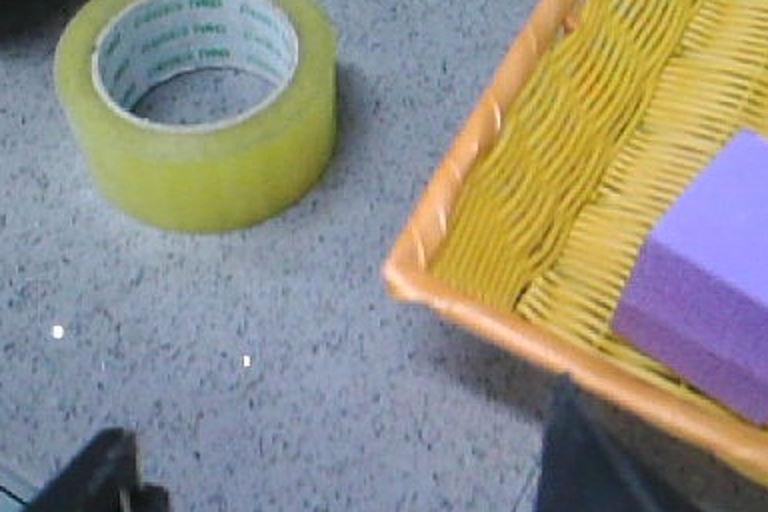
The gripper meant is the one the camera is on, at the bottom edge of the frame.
Prompt: Which way is the purple block near (x=763, y=269) from the gripper, left or right? Tell me briefly.
Response: My answer: right.

Prompt: How far ahead, along the approach direction, is the purple block near (x=763, y=269) from the gripper fingers? Tell me briefly.
Response: 6.9 in in the pointing direction.

